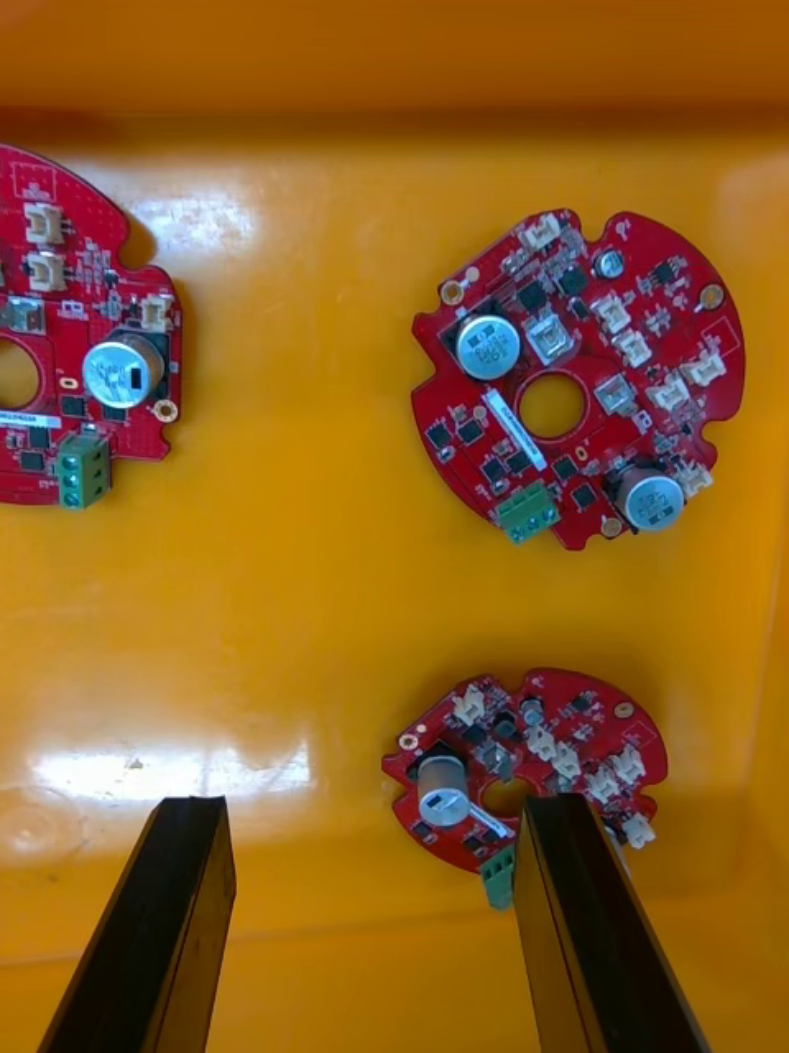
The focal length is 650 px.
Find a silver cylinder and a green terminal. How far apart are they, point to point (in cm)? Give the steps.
Silver cylinder: pixel (442, 792), depth ≈ 20.0 cm
Green terminal: pixel (83, 469), depth ≈ 16.7 cm
Offset across the image ≈ 13.7 cm
Depth offset = 20.0 - 16.7 = 3.3 cm
Distance = sqrt(offset across the image^2 + depth offset^2) = sqrt(13.7^2 + 3.3^2) = 14.1 cm
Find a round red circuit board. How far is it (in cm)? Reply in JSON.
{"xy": [615, 747], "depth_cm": 21.1}
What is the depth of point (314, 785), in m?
0.22
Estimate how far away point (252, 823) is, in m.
0.22
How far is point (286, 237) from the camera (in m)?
0.17
